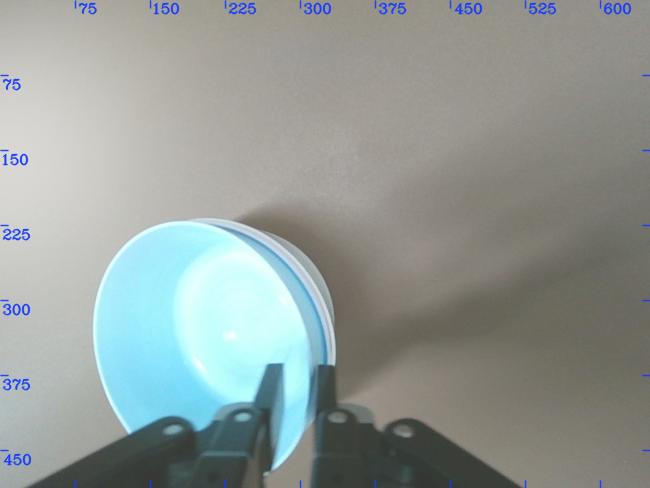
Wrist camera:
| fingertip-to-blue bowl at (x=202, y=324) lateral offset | Left: 5.8 centimetres. |
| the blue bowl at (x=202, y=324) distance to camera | 21.9 centimetres. |
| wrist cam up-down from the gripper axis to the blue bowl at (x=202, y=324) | Up: 0.9 centimetres. |
